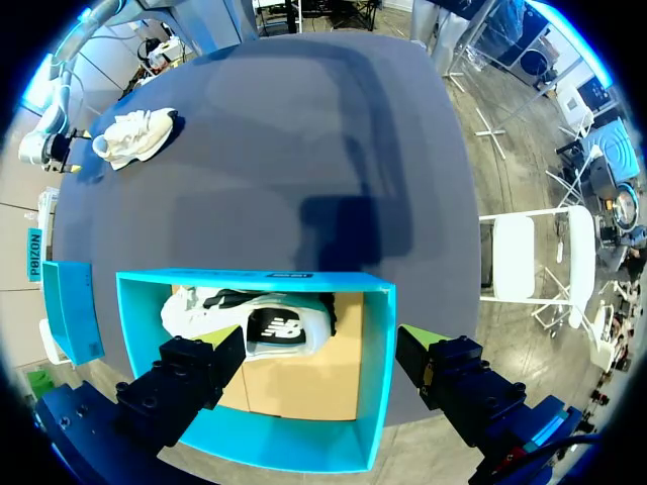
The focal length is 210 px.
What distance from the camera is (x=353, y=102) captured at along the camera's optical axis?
0.349 m

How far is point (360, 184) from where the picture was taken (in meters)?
0.340

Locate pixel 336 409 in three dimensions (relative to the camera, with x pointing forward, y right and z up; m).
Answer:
(0.315, 0.027, -0.303)

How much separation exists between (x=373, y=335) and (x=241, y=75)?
59.9 centimetres

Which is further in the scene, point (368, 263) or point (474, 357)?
point (368, 263)

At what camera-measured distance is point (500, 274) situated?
0.682 metres

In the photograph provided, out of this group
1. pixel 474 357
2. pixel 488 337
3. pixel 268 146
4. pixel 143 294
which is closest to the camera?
pixel 474 357

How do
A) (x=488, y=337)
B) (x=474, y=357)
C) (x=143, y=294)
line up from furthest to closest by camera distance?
1. (x=488, y=337)
2. (x=143, y=294)
3. (x=474, y=357)

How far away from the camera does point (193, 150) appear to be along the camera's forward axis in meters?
0.354

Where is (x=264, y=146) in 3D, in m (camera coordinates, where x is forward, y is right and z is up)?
(0.348, -0.105, 0.185)

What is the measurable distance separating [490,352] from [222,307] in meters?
1.721

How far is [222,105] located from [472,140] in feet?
5.285

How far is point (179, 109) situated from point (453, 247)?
0.689 meters

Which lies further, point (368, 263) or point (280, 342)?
point (368, 263)

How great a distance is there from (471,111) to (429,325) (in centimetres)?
181.4

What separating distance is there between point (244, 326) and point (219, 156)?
315 millimetres

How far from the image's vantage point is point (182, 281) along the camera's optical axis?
0.646ft

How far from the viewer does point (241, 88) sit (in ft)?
1.178

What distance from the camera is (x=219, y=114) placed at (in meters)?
0.357

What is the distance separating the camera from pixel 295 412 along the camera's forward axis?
316mm

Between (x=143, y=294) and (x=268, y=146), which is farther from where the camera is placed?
(x=268, y=146)

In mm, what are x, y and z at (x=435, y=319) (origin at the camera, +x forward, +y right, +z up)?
(326, 201, -128)

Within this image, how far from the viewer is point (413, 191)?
1.108 ft
